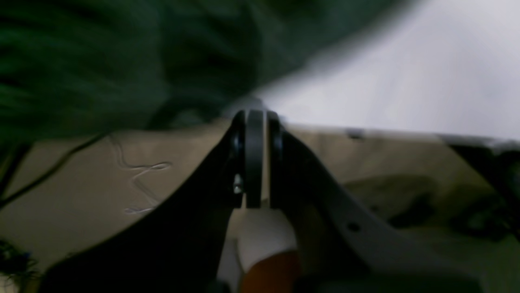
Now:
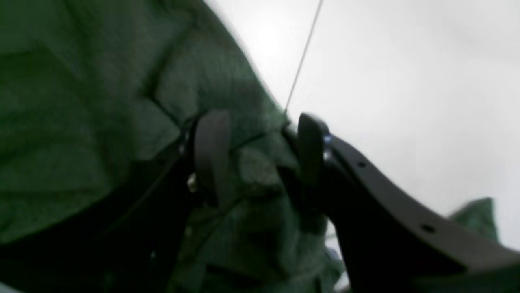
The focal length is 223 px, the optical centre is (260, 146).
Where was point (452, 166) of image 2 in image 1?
out of view
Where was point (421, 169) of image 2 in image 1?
out of view
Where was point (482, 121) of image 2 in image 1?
out of view
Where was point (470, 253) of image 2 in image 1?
on the gripper
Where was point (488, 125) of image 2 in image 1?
out of view
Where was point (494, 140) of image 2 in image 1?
out of view
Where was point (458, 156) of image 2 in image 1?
out of view
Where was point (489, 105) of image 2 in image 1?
out of view
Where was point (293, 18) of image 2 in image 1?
out of view
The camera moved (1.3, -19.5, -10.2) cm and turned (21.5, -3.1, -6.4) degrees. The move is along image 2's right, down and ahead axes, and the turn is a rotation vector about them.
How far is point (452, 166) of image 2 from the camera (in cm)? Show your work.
In image 1: out of view, so can't triangulate
Estimated depth ≈ 18.6 cm
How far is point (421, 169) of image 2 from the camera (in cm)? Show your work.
In image 1: out of view, so can't triangulate
Estimated depth ≈ 18.5 cm
